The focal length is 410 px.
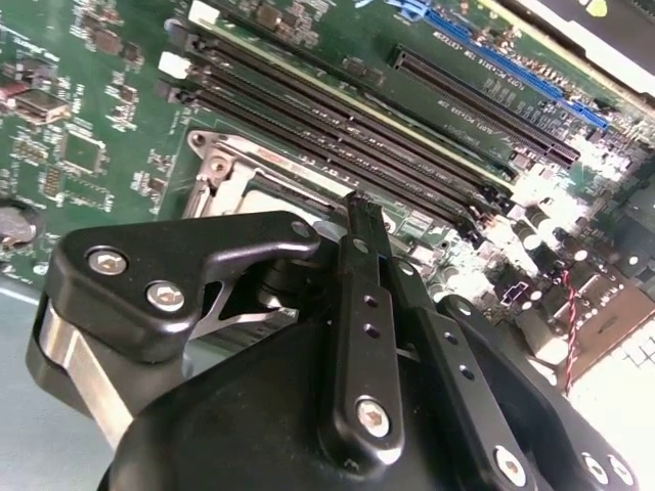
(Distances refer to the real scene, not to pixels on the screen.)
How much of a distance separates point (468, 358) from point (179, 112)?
147 mm

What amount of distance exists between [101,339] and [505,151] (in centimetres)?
17.0

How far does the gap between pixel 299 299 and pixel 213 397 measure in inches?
2.11

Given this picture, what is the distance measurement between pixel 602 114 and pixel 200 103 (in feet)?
0.46

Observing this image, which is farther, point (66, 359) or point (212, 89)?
point (212, 89)

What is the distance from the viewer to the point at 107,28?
153 mm

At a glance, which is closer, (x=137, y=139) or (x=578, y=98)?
(x=578, y=98)

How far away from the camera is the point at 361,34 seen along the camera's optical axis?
0.15 m

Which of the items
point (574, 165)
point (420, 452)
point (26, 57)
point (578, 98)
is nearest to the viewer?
point (420, 452)

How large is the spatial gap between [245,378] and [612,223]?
0.20 metres

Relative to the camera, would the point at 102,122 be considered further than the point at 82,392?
Yes

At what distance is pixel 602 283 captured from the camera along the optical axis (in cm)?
19.7

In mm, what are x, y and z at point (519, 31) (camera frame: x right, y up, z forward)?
(46, 50, 95)

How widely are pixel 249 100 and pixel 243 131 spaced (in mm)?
15

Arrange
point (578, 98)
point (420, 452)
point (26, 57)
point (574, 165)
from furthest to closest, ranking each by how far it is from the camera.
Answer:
point (574, 165), point (26, 57), point (578, 98), point (420, 452)

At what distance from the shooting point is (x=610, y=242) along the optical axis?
0.658 feet

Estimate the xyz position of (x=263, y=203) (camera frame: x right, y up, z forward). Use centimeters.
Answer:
(-2.8, 1.7, 18.1)

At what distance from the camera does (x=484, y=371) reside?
4.11 inches

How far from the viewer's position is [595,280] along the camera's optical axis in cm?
19.6

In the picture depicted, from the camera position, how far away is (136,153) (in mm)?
179

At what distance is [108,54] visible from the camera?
0.16 metres

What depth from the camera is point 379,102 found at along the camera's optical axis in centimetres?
16.2

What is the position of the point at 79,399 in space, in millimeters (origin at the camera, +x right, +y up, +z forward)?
(-48, -31, 79)
